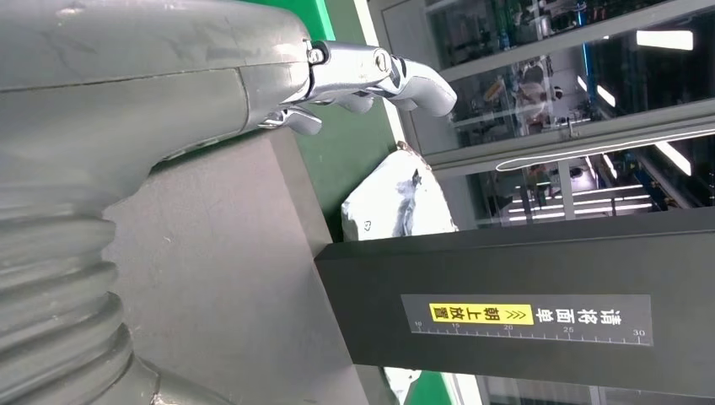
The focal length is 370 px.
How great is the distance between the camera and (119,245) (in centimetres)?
20.3

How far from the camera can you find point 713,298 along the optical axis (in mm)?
231

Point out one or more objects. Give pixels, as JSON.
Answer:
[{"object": "plate", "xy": [219, 278]}, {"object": "column", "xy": [523, 313]}]
